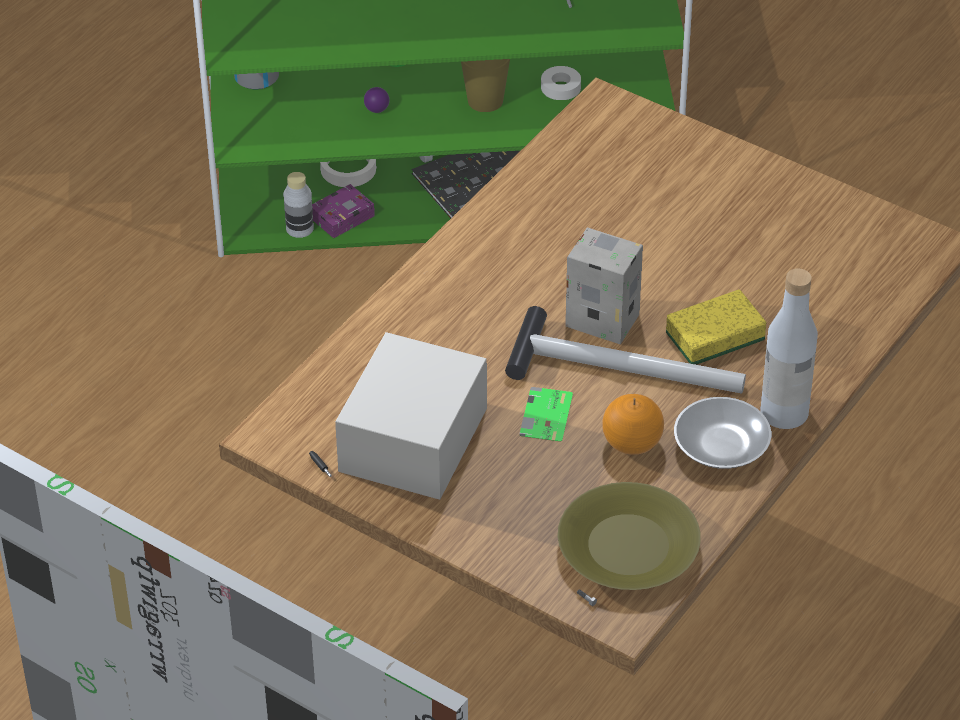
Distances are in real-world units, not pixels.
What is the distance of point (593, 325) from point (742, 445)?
26.6 centimetres

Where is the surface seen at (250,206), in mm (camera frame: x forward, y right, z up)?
(4710, -393, 263)

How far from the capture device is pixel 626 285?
3457 millimetres

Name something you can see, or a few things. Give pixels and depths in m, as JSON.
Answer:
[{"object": "card", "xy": [546, 414], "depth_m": 3.431}]

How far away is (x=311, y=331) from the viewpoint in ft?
14.787

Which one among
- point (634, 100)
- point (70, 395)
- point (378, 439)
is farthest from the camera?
point (70, 395)

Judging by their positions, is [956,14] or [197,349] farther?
[956,14]

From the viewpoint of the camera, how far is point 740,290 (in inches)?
139.47

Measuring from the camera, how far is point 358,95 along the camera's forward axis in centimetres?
461.5

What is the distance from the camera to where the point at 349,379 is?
136.87 inches

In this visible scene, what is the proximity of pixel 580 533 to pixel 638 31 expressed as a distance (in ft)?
4.477

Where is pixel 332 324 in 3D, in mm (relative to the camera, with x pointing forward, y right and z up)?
(4518, -242, 58)

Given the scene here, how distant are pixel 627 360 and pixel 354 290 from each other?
118.4cm

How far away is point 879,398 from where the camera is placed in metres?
4.393

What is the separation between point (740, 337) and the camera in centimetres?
349.5

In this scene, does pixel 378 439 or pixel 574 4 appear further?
pixel 574 4

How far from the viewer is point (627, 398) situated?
11.011 feet

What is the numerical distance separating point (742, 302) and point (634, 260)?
167mm
